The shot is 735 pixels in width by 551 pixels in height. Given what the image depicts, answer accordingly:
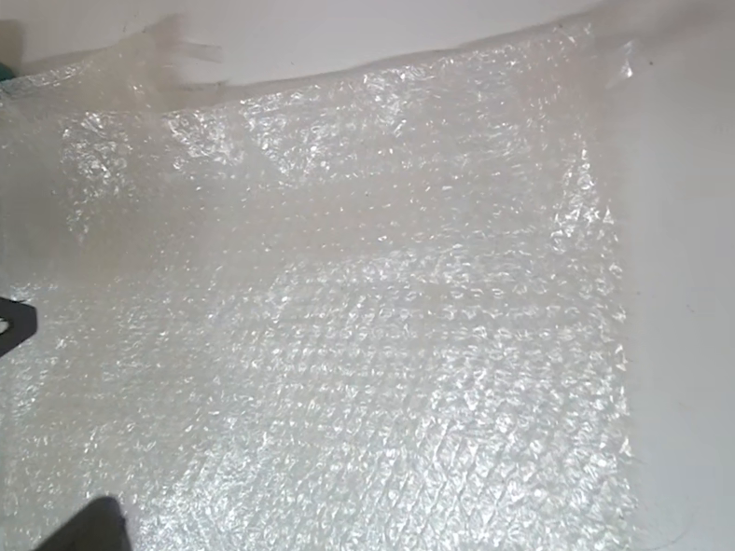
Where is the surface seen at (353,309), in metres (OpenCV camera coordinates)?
(-0.006, 0.015, 0.345)

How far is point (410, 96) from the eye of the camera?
335 mm

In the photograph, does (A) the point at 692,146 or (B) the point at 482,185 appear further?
(B) the point at 482,185

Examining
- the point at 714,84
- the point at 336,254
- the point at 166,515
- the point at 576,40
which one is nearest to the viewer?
the point at 714,84

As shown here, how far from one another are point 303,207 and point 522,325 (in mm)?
145

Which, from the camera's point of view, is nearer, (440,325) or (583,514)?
(583,514)

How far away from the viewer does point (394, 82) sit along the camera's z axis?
0.340 metres

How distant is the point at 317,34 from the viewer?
37.6 cm

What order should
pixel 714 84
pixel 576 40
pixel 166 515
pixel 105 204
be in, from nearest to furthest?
pixel 714 84
pixel 576 40
pixel 166 515
pixel 105 204

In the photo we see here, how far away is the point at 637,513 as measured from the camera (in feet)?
0.871

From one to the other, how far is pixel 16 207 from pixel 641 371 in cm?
46.3

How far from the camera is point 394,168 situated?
33.7 centimetres

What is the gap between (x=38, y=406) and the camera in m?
0.481

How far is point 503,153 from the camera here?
0.303 meters

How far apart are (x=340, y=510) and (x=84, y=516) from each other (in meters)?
0.258

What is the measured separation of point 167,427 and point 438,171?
227 millimetres

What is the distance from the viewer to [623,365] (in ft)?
0.885

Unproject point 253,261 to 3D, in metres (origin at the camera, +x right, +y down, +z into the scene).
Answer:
(-0.066, -0.010, 0.386)

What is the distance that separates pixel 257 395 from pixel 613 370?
200 mm

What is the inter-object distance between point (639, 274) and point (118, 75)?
1.283 feet

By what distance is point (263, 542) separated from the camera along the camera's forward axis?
36.8cm

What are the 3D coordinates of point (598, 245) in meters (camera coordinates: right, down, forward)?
(0.106, -0.013, 0.277)
